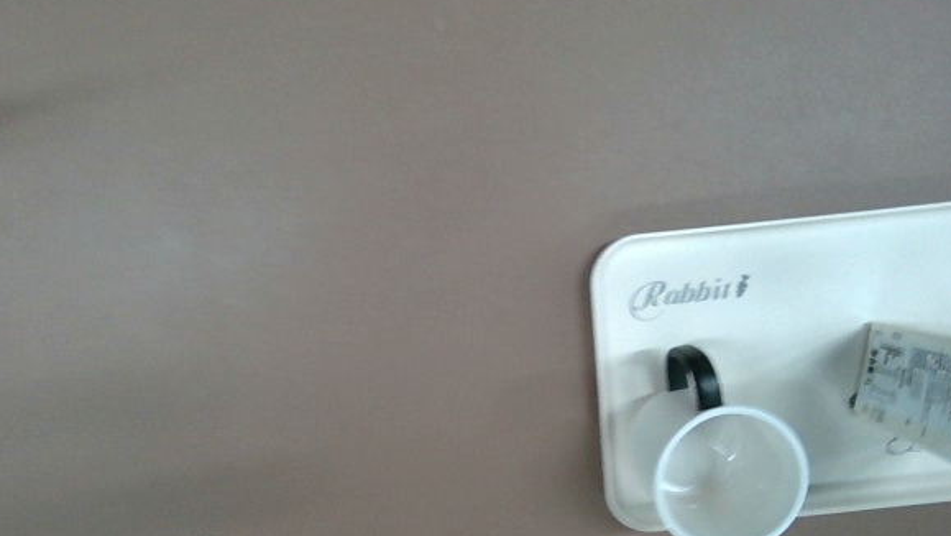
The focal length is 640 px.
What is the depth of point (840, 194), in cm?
45.5
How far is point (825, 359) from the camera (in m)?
0.470
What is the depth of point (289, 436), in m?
0.478
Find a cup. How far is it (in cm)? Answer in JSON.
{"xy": [730, 480], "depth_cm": 47.1}
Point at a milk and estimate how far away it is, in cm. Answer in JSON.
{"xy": [922, 388], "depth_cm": 41.0}
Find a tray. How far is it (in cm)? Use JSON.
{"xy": [776, 265], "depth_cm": 46.0}
